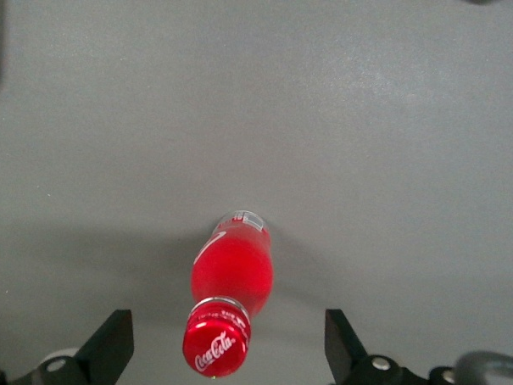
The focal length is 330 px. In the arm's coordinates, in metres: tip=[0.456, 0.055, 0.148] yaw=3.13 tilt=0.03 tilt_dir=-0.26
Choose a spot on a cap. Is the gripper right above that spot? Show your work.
Cap: at (217, 348)
Where the gripper would land: (225, 316)
Gap right in the picture: about 0.000 m
Gap up in the picture: about 0.002 m
Picture right, in the arm's axes = (cos(yaw), sin(yaw)) = (cos(3.13), sin(3.13)) = (-1.000, 0.012)
Picture up, in the arm's axes = (-sin(yaw), cos(yaw)) = (-0.012, -1.000)
Move = gap right * picture right + gap up * picture up = 0.000 * (-1.000, 0.012) + 0.002 * (-0.012, -1.000) = (0.000, -0.002) m
Goal = tip + move = (0.456, 0.055) + (0.000, -0.002) = (0.456, 0.053) m
Distance to move = sqrt(0.000^2 + (-0.002)^2) = 0.002 m
Lined up (within 0.02 m)? 0.002 < 0.02, so yes
